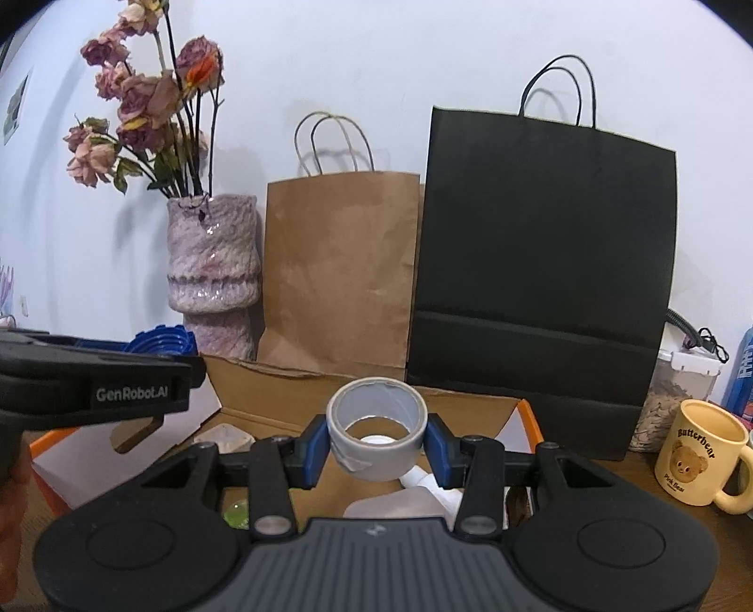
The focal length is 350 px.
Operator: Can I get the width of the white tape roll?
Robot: 0.038 m.
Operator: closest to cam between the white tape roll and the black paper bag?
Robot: The white tape roll.
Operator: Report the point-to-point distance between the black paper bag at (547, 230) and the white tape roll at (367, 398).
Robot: 0.237 m.
